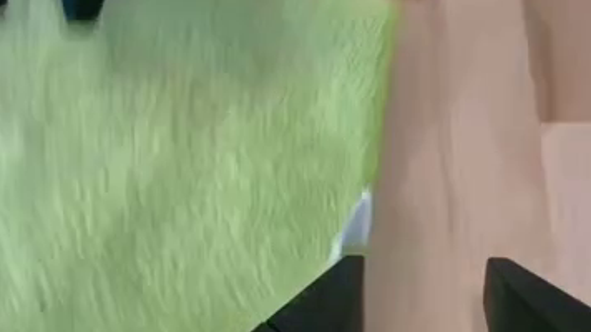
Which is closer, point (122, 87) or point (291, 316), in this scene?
point (291, 316)

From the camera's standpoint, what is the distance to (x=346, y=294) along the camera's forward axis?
0.085 m

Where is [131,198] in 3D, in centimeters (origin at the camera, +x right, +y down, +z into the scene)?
(-5.8, 1.2, 20.6)

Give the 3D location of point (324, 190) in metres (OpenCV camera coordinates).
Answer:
(0.012, 0.009, 0.208)

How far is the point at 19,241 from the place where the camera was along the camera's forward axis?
0.202m

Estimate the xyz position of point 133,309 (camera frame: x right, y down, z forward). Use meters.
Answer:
(-0.055, 0.050, 0.197)

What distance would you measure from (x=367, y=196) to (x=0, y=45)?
0.146 metres

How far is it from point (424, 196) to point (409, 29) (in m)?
0.072

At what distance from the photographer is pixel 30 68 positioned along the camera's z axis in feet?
0.711

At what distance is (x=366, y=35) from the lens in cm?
22.3

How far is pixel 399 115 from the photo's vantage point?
216 mm

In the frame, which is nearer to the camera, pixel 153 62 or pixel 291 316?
pixel 291 316

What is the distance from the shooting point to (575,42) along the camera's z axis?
0.226 meters

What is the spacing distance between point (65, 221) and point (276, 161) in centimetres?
7.7

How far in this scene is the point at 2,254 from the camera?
0.660 ft

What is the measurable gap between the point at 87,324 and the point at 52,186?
0.050 m

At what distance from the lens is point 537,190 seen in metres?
0.210

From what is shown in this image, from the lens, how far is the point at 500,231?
0.206 meters

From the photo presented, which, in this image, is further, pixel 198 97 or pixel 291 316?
pixel 198 97

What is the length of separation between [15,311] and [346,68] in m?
0.147
